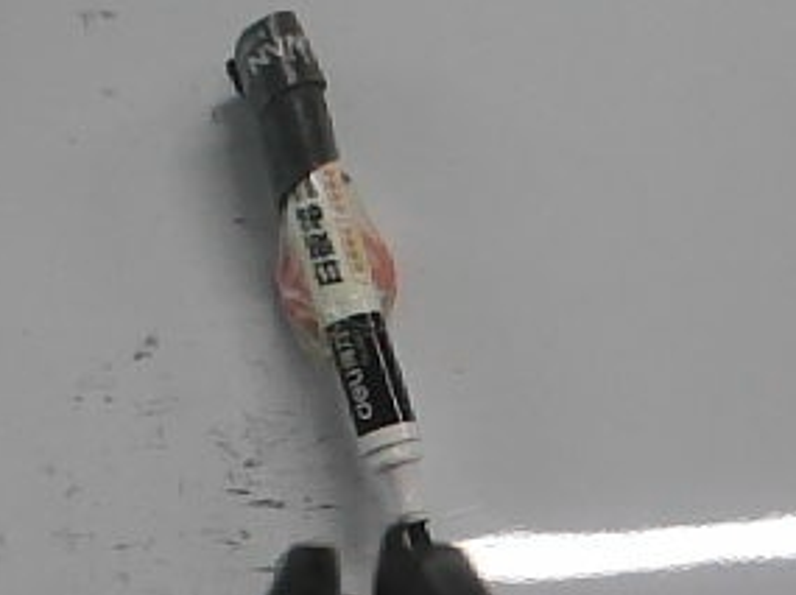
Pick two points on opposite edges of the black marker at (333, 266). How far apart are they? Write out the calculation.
Physical size ~ 11.8 cm
Endpoints: (275, 16), (383, 481)
Apparent size = sqrt((383 - 275)**2 + (481 - 16)**2) = 477 px
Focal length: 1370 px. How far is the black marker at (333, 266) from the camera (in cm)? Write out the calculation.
Distance from the camera = focal length * physical size / apparent size = 1370 * 11.8 / 477 = 33.9 cm
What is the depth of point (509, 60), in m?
0.37
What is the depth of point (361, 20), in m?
0.37
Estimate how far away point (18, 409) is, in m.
0.34
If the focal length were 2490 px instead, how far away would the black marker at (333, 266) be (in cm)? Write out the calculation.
Distance from the camera = focal length * physical size / apparent size = 2490 * 11.8 / 477 = 61.6 cm
